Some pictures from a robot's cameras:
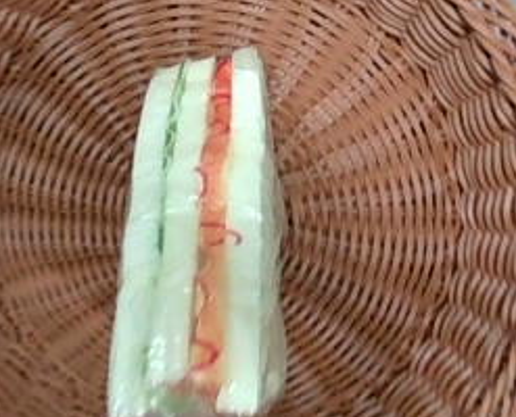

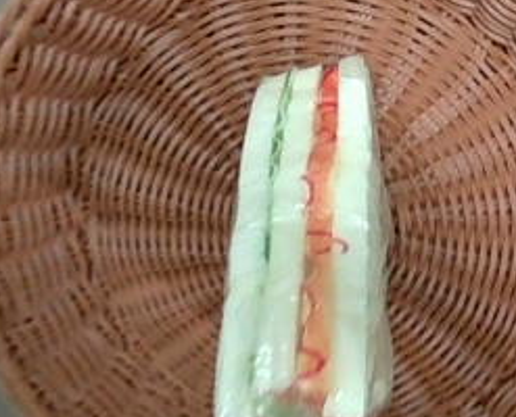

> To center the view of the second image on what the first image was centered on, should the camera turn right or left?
right
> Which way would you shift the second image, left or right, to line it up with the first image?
left
